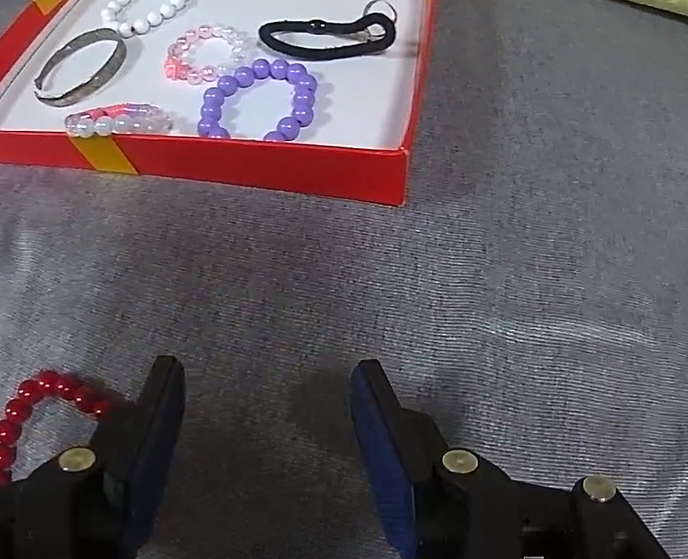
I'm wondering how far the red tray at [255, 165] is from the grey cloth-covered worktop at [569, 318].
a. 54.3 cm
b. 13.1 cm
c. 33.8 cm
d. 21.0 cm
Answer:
b. 13.1 cm
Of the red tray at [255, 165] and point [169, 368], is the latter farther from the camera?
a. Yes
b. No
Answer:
b. No
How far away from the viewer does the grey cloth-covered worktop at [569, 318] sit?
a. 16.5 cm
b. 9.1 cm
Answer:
a. 16.5 cm
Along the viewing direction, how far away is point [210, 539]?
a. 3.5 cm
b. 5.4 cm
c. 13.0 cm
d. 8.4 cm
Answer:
c. 13.0 cm
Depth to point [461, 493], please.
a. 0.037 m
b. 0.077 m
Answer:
b. 0.077 m
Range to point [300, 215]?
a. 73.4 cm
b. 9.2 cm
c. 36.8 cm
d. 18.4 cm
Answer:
d. 18.4 cm
